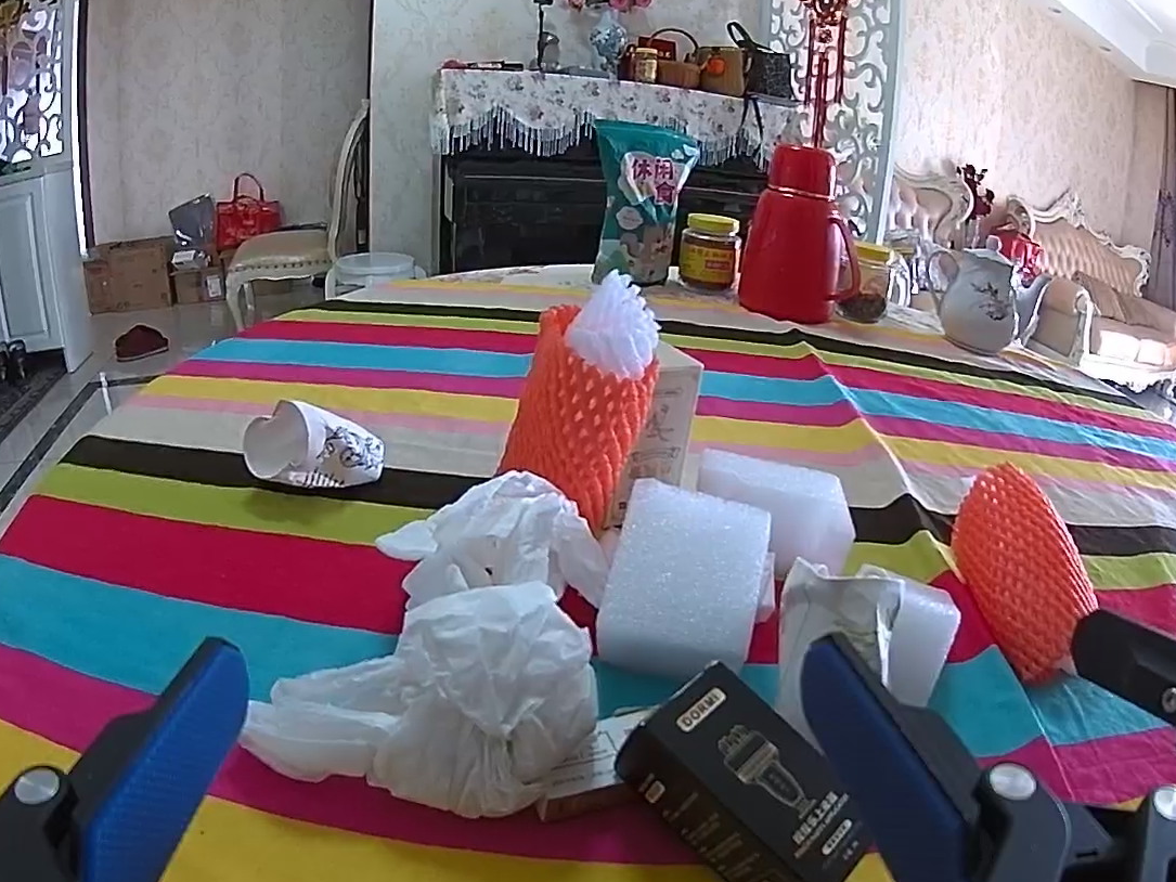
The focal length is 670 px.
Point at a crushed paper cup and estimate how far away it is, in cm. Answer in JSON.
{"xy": [301, 444], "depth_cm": 37.5}
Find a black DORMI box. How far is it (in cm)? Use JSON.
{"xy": [741, 787], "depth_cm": 17.6}
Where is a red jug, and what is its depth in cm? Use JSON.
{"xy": [796, 244], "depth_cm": 79.2}
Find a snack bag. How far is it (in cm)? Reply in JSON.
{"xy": [645, 160], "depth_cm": 84.0}
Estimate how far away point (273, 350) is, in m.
0.63
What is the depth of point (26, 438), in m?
2.04
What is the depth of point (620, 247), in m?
0.89
